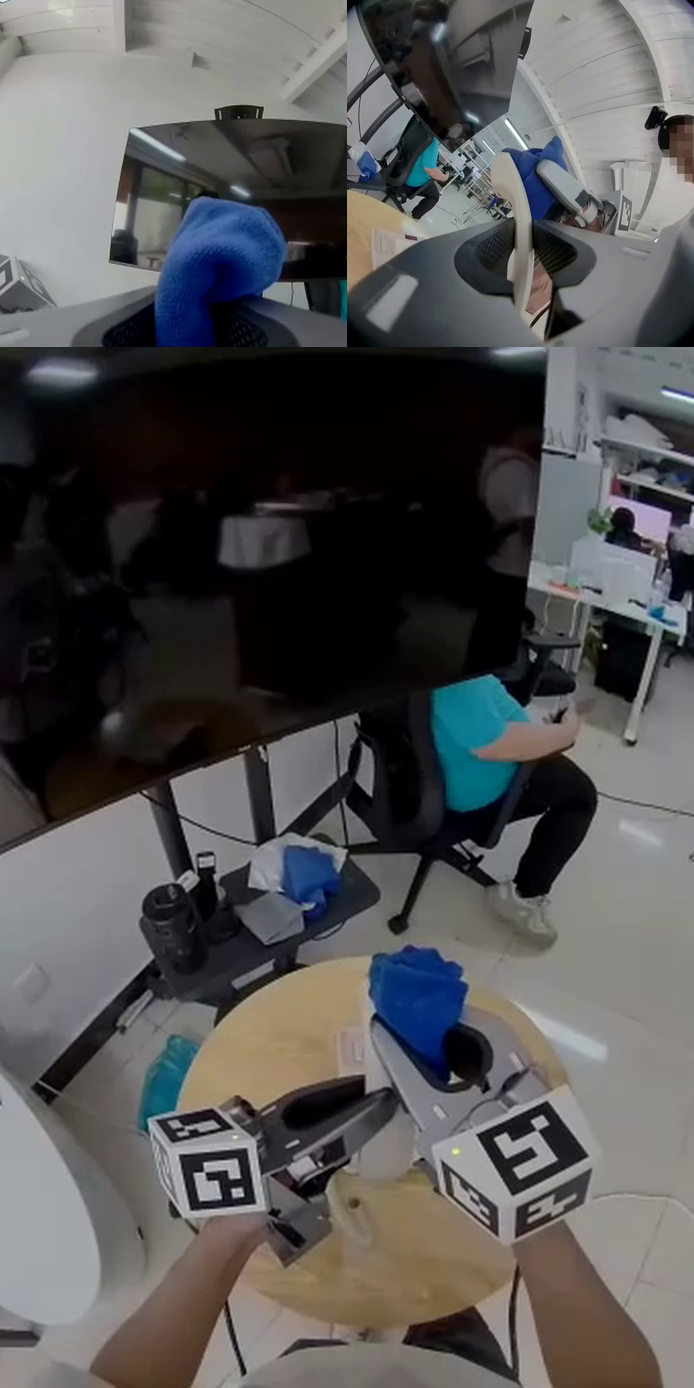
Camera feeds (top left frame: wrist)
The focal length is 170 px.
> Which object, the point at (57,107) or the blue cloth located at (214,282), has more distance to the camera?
the point at (57,107)
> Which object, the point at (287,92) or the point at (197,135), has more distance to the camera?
the point at (287,92)
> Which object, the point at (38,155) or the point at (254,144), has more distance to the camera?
the point at (38,155)
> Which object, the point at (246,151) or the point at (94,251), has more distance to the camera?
the point at (94,251)
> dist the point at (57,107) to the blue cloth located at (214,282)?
~184.4 cm
